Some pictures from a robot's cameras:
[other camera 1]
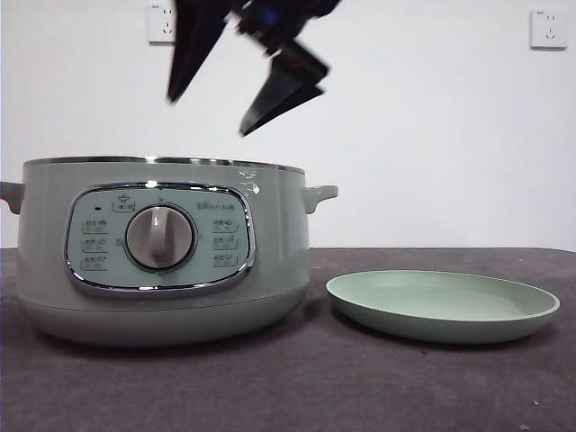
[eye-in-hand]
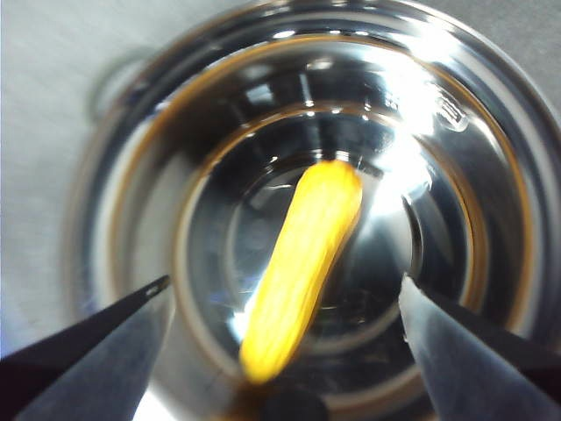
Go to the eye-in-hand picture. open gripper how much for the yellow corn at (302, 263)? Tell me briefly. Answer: A gripper closing on the yellow corn at (302, 263) needs an opening of about 35 millimetres.
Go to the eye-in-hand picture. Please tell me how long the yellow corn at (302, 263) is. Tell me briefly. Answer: The longest visible dimension of the yellow corn at (302, 263) is 136 millimetres.
